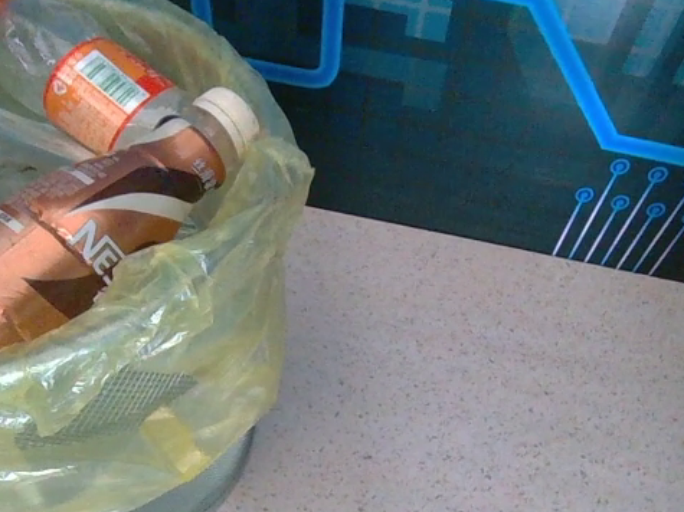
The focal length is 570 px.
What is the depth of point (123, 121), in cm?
28.0
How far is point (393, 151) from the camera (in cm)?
56.4
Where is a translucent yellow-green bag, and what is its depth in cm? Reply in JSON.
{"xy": [82, 422], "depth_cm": 21.6}
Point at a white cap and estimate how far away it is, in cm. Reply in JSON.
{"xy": [223, 102], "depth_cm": 25.0}
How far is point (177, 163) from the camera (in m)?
0.233
